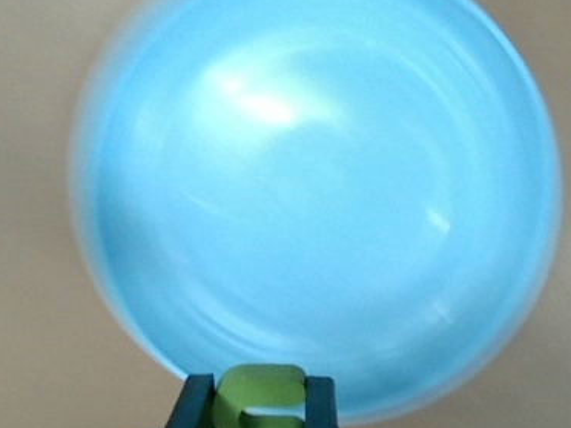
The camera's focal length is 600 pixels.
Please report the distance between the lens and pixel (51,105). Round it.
28 cm
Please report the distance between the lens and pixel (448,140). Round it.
26 cm
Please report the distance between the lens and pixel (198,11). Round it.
25 cm
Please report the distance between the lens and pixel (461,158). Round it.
26 cm
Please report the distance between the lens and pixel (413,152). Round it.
26 cm
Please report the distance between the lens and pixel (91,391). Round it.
29 cm
